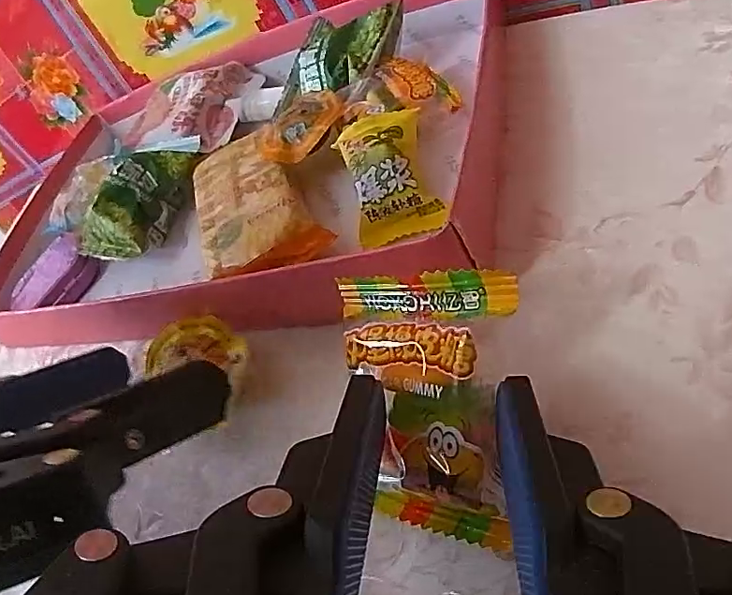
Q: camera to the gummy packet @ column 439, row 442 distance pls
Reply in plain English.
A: Around 0.119 metres.
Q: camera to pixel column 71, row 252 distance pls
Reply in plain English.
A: Around 0.269 metres.
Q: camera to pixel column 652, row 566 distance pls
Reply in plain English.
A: Around 0.061 metres.
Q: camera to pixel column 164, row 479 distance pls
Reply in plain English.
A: Around 0.177 metres.
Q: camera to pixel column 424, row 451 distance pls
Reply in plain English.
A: Around 0.120 metres.
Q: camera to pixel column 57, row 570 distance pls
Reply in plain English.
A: Around 0.065 metres.
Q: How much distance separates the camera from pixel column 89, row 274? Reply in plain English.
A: Estimated at 0.270 metres.
